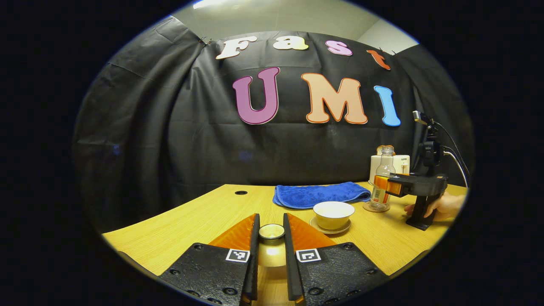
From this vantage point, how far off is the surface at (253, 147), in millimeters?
665
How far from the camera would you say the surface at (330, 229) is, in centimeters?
21.2
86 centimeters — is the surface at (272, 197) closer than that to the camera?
Yes
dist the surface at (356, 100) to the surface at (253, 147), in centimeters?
59.8
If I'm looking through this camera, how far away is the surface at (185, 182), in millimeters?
564
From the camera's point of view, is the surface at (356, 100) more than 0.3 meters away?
Yes
